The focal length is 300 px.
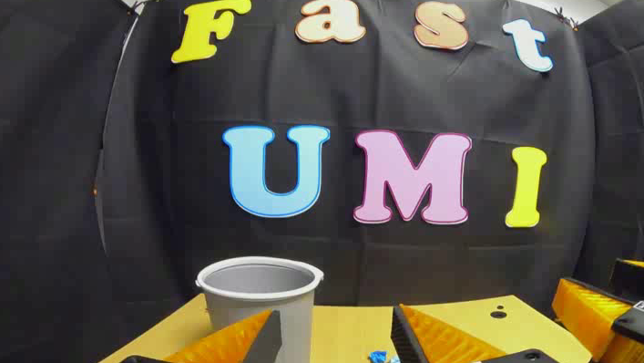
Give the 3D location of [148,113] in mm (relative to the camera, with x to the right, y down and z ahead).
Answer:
(-608, -274, 871)

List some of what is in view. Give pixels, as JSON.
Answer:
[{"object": "grey round plastic garbage bin", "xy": [294, 334]}]

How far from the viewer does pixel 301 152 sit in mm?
847

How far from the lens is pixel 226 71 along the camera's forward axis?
2.852 feet

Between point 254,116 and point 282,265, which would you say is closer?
point 282,265

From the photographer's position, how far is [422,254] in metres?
0.803

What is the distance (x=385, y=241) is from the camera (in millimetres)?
809

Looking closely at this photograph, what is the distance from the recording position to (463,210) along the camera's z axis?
0.801 meters

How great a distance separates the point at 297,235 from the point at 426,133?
20.28 inches

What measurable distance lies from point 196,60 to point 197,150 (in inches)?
14.68

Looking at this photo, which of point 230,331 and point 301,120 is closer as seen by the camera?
point 230,331

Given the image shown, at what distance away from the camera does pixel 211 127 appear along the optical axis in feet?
2.838

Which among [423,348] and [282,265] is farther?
[282,265]

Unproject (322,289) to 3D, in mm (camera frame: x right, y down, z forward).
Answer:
(-1, 372, 831)

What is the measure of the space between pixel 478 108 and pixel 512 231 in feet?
1.514

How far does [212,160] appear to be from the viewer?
86.2cm

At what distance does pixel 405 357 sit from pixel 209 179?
85.9 cm

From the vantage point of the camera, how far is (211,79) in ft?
2.853
